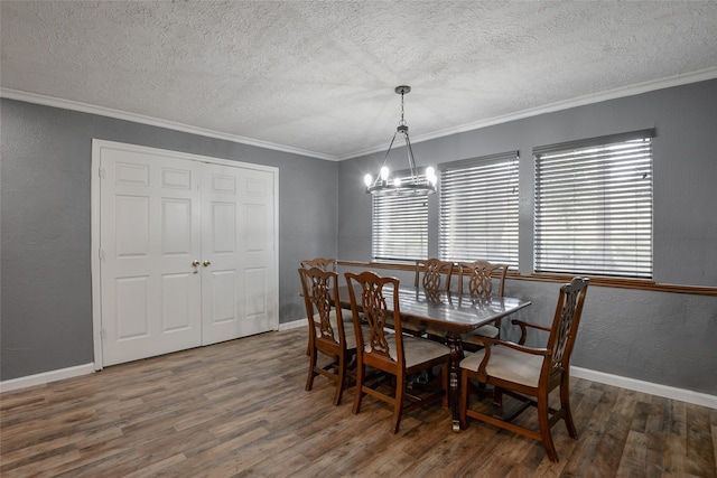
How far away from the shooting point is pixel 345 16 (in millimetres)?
2010

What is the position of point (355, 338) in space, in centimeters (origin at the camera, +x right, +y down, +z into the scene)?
(-2, 76, 267)

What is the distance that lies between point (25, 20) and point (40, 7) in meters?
0.23

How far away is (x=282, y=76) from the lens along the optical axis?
9.07 feet

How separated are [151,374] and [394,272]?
2.97 m

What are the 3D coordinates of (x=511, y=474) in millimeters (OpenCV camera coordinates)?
(836, 1286, 1928)

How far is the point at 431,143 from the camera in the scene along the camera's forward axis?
4.36m

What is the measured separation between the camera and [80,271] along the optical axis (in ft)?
11.0

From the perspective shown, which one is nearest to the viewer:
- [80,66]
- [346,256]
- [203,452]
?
[203,452]

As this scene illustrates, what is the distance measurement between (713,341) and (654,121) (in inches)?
70.3

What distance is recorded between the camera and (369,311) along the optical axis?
2.49 m

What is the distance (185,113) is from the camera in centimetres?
359

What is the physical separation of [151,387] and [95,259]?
54.5 inches

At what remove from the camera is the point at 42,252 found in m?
3.16

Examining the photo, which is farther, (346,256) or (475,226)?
(346,256)

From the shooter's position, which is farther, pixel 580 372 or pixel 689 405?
pixel 580 372

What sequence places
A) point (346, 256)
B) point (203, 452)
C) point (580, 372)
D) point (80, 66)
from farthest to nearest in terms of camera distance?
point (346, 256)
point (580, 372)
point (80, 66)
point (203, 452)

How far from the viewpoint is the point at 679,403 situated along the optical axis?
8.94 ft

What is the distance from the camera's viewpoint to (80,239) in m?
3.35

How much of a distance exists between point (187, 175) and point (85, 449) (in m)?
2.75

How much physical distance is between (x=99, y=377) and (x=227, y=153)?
107 inches

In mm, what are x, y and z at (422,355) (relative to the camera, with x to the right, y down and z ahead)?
(452, 817, 2473)

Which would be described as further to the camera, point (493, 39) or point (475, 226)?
point (475, 226)
